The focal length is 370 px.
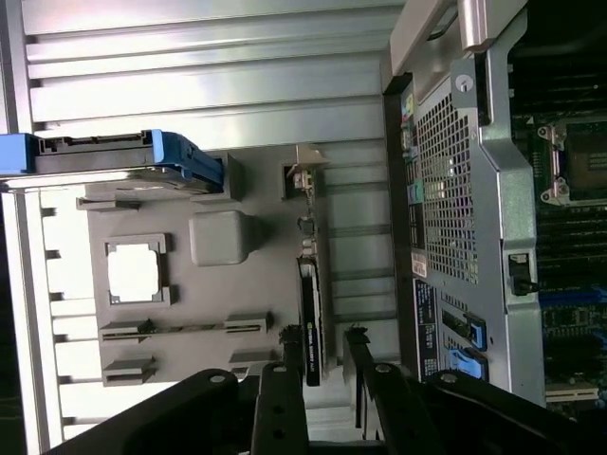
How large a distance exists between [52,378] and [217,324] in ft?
0.580

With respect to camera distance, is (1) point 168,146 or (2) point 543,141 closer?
(1) point 168,146

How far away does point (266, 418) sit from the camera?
0.080 metres

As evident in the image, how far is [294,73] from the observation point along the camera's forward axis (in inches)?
13.37

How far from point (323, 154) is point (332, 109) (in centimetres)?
4.1

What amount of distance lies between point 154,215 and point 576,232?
1.225ft

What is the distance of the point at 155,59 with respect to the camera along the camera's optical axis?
0.343 meters

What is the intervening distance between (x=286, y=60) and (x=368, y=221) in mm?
165

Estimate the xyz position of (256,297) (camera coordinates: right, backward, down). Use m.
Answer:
(-0.042, -0.341, 0.059)

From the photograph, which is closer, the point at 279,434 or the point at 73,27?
the point at 279,434

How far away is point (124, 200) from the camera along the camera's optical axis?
1.022 ft

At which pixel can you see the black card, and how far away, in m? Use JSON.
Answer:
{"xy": [311, 322], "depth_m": 0.265}

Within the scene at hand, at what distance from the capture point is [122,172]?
0.191 m

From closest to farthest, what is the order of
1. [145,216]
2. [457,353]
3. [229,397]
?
[229,397], [457,353], [145,216]

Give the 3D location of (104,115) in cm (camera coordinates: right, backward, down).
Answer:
(-18.5, -34.6, -11.0)

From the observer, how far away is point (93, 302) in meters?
0.353

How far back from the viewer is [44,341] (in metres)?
0.355

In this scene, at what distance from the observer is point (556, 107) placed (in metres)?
0.318
